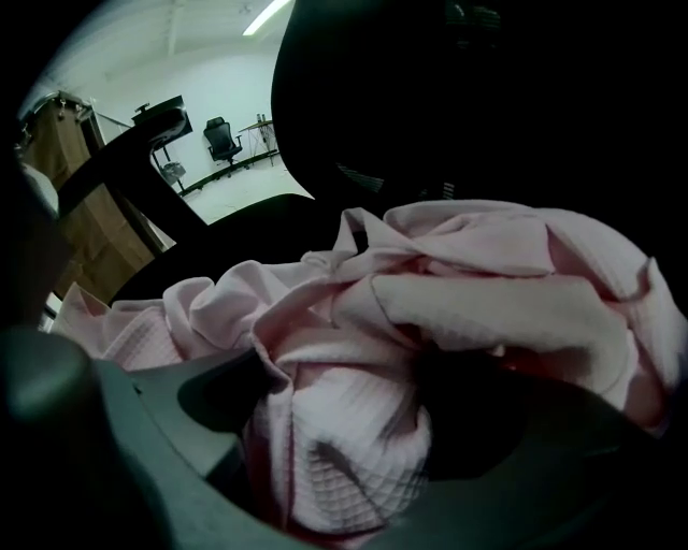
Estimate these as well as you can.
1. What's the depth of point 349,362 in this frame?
72 millimetres.
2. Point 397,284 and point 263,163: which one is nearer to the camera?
Point 397,284.
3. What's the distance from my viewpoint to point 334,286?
101 millimetres.
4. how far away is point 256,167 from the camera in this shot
1895 millimetres.
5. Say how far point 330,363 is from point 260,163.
2833 millimetres.
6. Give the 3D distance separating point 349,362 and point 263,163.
2778 millimetres.
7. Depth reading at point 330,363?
73 millimetres.
